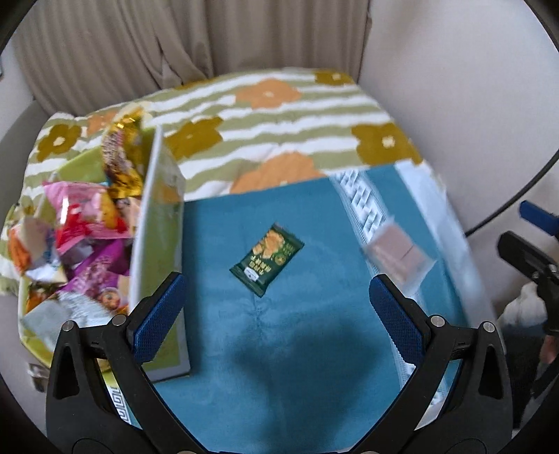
Out of the dark green snack packet @ (267, 257) and the blue towel @ (297, 349), the one further from the camera is the dark green snack packet.
The camera sees the green box @ (157, 224) at a depth of 19.8 centimetres.
Edge to edge, the dark green snack packet @ (267, 257) spans 4.7 centimetres.
